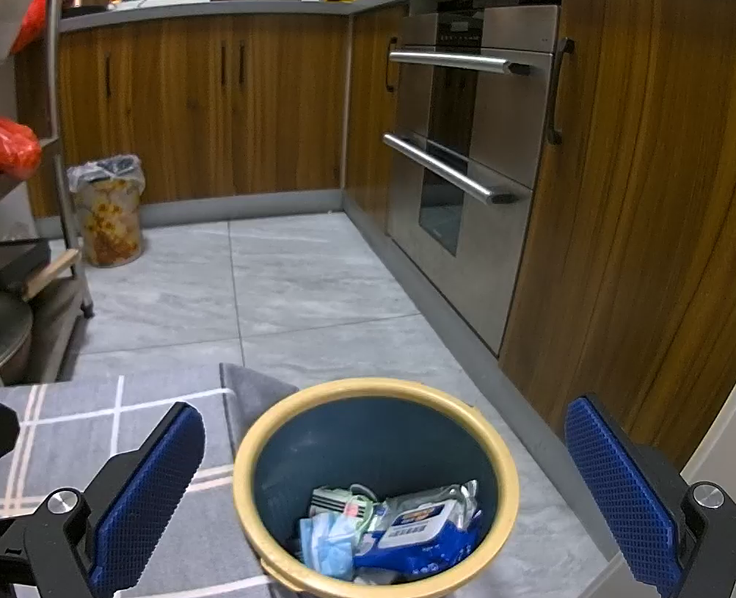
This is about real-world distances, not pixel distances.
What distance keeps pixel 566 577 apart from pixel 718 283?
0.453 metres

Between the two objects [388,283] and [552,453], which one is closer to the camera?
[552,453]

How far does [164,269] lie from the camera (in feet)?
4.130

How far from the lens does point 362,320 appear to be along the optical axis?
1093 millimetres

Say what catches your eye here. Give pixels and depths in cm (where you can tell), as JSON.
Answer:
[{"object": "grey mat", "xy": [93, 454], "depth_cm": 40.3}, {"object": "whole blue bin", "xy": [376, 498]}]

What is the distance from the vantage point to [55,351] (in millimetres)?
727

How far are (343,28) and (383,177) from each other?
60.9cm

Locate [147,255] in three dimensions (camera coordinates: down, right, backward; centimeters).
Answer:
(-13.3, -71.8, -134.2)

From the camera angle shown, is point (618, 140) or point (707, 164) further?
point (618, 140)

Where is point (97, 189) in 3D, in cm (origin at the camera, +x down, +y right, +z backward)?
(-30.4, -78.4, -110.9)

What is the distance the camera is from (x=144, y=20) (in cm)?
113.3

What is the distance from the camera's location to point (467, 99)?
30.11 inches

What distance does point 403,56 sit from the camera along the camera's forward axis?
35.51 inches

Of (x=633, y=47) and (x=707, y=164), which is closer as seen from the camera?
(x=707, y=164)

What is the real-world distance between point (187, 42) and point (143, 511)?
154.6 cm

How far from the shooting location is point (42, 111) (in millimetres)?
1159

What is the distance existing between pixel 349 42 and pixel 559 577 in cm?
159.6

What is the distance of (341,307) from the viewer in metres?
1.143
